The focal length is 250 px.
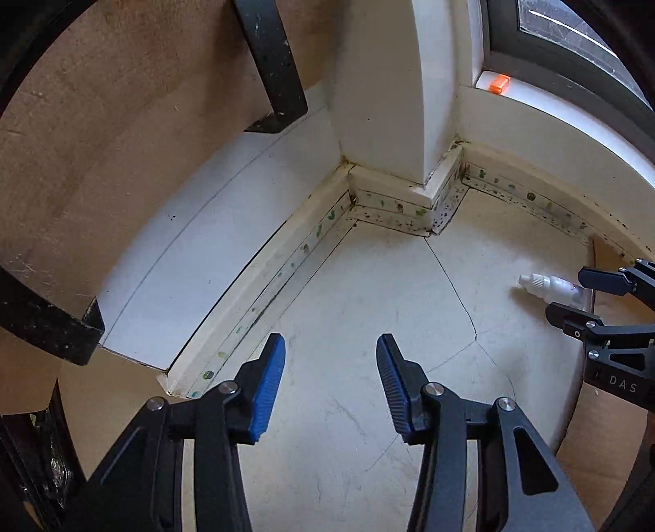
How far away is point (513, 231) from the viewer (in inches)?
8.05

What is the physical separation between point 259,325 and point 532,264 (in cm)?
26.7

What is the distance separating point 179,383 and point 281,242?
0.496ft

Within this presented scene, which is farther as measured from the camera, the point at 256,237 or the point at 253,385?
the point at 256,237

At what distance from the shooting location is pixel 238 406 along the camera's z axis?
7.2 cm

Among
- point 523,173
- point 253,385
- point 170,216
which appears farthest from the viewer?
point 523,173

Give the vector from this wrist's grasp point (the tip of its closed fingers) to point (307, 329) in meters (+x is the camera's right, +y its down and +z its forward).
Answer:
(-0.015, 0.009, 0.079)

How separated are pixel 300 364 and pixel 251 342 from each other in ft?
0.17

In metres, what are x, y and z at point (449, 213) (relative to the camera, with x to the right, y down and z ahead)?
(0.126, -0.065, 0.231)

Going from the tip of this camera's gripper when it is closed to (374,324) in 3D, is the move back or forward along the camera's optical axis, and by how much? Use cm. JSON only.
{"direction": "forward", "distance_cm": 6.8}

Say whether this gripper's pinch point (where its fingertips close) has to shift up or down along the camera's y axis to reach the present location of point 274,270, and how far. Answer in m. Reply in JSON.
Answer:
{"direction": "up", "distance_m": 0.041}

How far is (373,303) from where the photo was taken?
207 millimetres

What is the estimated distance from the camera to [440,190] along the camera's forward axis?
20.9 centimetres

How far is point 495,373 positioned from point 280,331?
7.18 inches

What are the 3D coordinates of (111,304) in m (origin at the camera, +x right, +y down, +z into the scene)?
(-0.134, 0.017, 0.115)

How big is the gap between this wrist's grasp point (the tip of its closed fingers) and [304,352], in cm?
7.7

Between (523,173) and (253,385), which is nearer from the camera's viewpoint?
(253,385)

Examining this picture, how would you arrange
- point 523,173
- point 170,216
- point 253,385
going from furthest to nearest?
point 523,173
point 170,216
point 253,385

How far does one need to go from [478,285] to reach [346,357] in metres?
0.13

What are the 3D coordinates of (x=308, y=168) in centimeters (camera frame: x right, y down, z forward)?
(-1.6, -9.7, 21.1)

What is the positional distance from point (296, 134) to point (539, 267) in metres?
0.25

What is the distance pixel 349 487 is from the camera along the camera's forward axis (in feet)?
0.45

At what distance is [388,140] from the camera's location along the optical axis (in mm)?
189

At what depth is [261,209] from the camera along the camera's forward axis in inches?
7.56

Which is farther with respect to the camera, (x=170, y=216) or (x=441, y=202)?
(x=441, y=202)

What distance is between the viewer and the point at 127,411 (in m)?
0.20

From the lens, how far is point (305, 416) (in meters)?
0.17
